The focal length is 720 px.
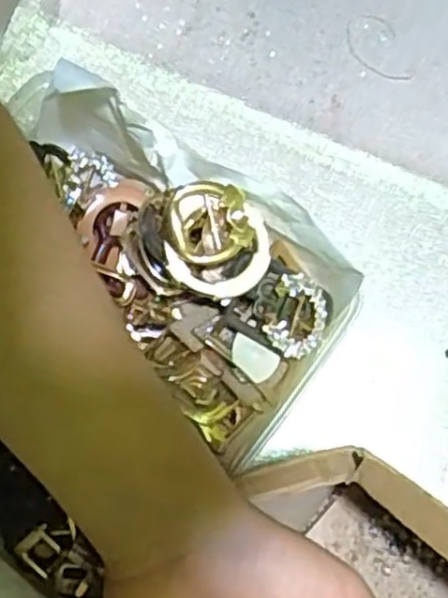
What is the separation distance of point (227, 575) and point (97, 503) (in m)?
0.05

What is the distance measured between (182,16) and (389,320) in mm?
213

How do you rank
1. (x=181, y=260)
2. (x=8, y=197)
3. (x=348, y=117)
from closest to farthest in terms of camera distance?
(x=8, y=197), (x=181, y=260), (x=348, y=117)

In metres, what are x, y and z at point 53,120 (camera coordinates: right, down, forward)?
(-0.088, -0.092, 0.367)

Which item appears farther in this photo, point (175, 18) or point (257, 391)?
point (175, 18)

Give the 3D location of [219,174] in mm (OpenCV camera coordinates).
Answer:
(-2, -57, 327)

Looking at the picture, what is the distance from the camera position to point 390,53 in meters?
0.41

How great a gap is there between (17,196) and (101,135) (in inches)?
4.97

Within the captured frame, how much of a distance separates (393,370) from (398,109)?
0.15 m

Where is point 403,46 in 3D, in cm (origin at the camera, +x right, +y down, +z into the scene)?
(10.6, -14.9, 41.6)

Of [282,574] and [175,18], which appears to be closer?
[282,574]

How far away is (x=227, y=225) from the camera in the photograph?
0.33 m

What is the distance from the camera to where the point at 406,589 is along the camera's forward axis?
350 mm

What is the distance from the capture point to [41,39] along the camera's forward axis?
1.347ft

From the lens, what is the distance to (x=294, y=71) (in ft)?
1.36

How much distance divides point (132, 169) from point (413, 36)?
0.19 metres

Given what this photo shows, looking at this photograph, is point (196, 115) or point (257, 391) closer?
point (257, 391)

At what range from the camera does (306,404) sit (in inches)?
15.19

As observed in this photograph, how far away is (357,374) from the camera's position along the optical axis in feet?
1.27

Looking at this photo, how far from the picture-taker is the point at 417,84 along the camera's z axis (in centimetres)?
41.7

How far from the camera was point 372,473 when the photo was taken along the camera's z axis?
27.5cm

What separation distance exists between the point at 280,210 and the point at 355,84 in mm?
136

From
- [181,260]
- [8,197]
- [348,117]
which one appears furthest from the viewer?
[348,117]
